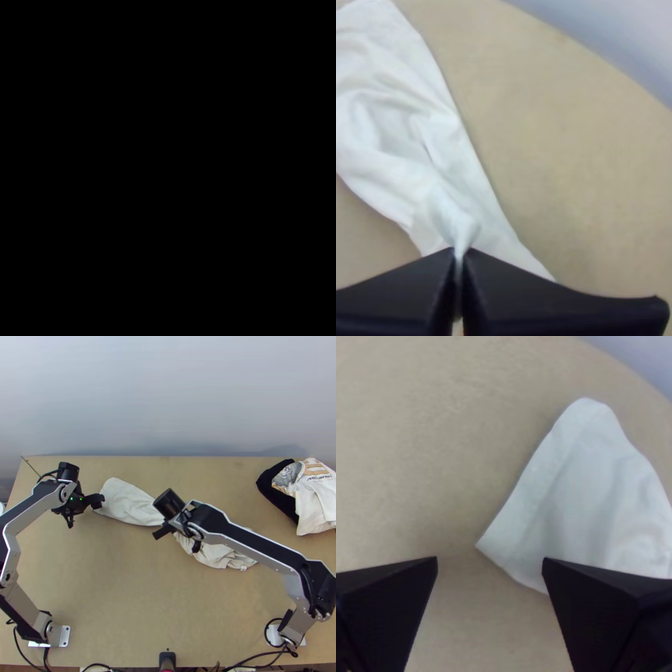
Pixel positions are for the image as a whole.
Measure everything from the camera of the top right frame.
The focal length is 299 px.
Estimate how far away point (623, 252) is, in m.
0.257
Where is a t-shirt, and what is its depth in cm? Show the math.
Pixel: (377, 108)
Edge pixels: (354, 192), (467, 132)
Span in pixels = √((467 - 354)² + (192 - 132)²) = 128 px
True span ≈ 10.8 cm
Distance from the camera = focal length × true span / span in pixels = 299 × 10.8 / 128 = 25.2 cm
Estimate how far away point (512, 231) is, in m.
0.247
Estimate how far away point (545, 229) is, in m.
0.255
